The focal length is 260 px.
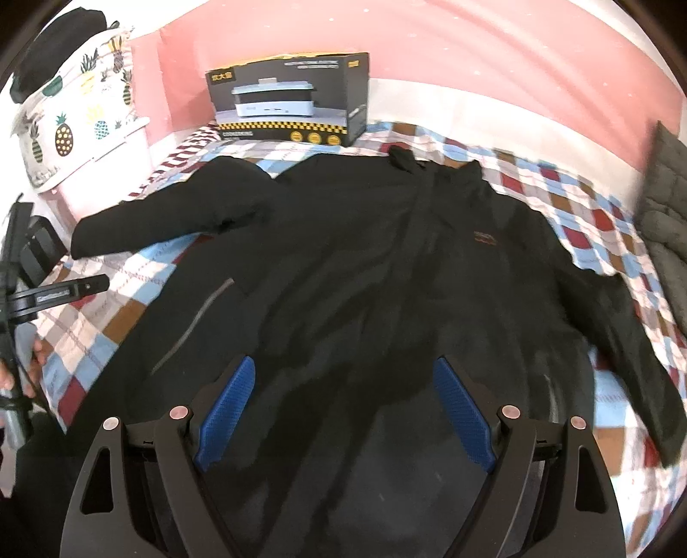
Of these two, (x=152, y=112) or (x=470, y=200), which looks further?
(x=152, y=112)

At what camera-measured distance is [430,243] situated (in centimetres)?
32.2

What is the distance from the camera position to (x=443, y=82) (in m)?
0.519

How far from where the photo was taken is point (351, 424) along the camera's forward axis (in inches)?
6.57

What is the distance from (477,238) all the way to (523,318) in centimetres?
13.8

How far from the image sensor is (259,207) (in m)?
0.341

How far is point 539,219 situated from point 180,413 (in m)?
0.493

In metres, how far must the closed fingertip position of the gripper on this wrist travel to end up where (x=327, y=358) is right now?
0.085

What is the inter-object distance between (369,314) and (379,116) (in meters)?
0.683

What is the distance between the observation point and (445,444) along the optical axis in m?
0.153

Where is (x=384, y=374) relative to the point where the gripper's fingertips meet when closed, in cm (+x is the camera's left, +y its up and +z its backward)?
(-3.2, -2.9, -6.6)

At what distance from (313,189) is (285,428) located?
1.077 ft

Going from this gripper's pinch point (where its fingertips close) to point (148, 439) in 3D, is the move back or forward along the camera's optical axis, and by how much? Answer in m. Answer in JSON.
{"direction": "back", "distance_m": 0.073}

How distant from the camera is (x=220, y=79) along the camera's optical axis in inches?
19.22

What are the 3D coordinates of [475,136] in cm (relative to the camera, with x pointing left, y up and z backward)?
(-38.8, 43.7, -59.9)

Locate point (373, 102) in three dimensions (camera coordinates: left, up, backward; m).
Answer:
(-0.094, 0.540, -0.631)

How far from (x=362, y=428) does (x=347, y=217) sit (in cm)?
26.1

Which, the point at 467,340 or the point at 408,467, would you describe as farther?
the point at 467,340

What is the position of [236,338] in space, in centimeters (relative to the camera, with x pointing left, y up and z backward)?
(9.6, -4.6, -22.8)

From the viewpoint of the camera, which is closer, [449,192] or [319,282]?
[319,282]

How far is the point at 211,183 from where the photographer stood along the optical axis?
363mm

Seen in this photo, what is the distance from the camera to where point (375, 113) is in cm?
65.5

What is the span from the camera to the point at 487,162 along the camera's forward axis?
21.65 inches

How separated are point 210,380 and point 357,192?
0.322 metres

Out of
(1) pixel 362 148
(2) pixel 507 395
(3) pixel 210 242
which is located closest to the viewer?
(2) pixel 507 395

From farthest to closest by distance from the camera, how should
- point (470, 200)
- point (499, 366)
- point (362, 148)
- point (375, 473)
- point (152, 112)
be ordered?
1. point (152, 112)
2. point (362, 148)
3. point (470, 200)
4. point (499, 366)
5. point (375, 473)

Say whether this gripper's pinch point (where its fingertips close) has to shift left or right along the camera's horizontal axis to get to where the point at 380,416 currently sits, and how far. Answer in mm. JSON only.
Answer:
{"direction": "right", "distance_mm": 26}
